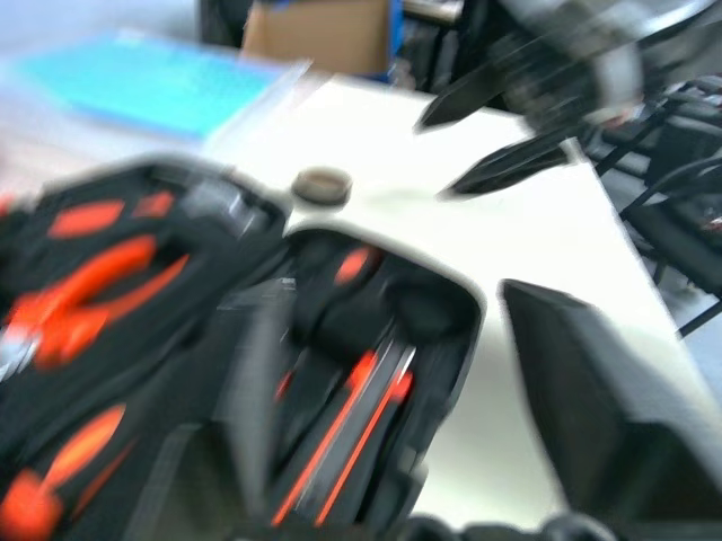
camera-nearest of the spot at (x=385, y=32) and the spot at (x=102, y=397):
the spot at (x=102, y=397)
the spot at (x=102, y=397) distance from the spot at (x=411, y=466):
12.9 cm
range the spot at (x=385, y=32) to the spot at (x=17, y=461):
96.3 cm
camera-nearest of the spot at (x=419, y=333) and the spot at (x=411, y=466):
the spot at (x=411, y=466)
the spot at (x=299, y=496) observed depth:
17.0 cm
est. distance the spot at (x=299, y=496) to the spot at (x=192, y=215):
19.1 cm
